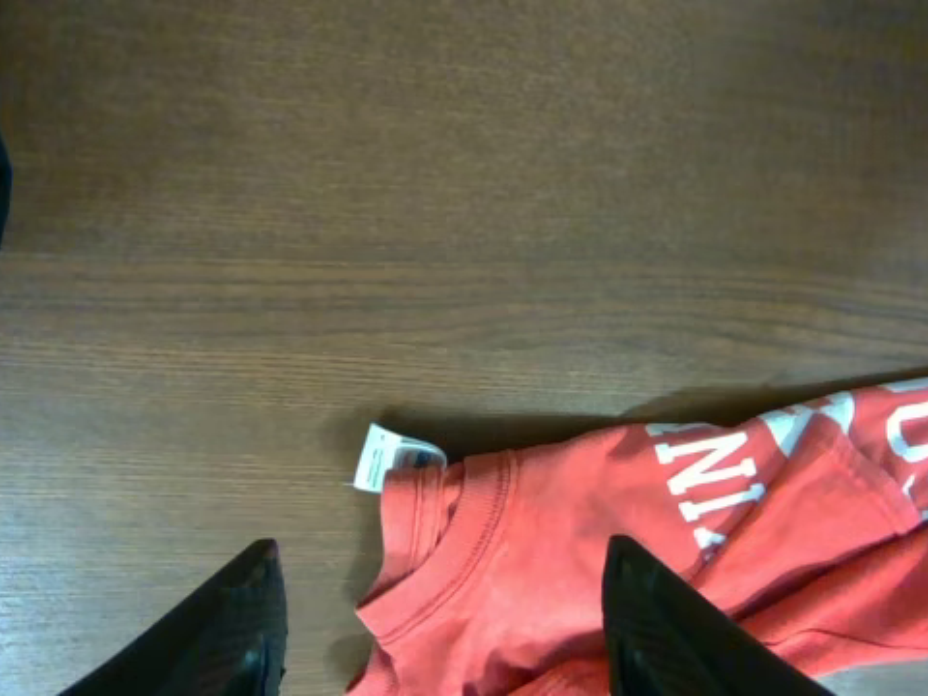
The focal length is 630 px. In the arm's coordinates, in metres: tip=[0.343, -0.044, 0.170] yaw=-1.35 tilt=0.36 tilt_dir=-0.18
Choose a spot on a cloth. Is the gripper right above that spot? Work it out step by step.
Cloth: pixel (847, 513)
Spot straight below the gripper: (385, 372)
Gap right in the image ≈ 0.213 m
Gap up in the image ≈ -0.064 m
Image right, in the arm's axes = (cos(yaw), sin(yaw)) = (cos(-1.35), sin(-1.35)) = (0.219, -0.976)
Image up, in the arm's axes = (-sin(yaw), cos(yaw)) = (0.976, 0.219)
Move = gap right × image right + gap up × image up = 0.213 × (0.219, -0.976) + (-0.064) × (0.976, 0.219) = (-0.016, -0.222) m
Target = tip + move = (0.343, -0.044) + (-0.016, -0.222) = (0.327, -0.266) m
Distance to move = √((-0.016)² + (-0.222)²) = 0.223 m
Lined up (within 0.02 m)? 0.223 ≥ 0.02, so no
